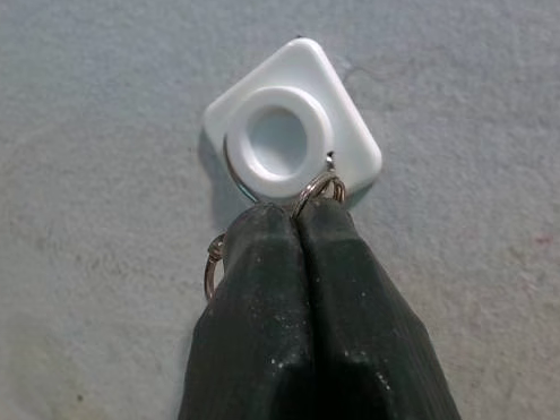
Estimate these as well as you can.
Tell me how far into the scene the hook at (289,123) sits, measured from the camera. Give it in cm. 11.0 centimetres
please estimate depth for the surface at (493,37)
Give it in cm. 9.5 centimetres
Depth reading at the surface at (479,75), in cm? 9.8 centimetres
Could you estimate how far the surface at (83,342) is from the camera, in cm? 17.7 centimetres
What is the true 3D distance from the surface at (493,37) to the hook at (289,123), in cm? 4.7 centimetres
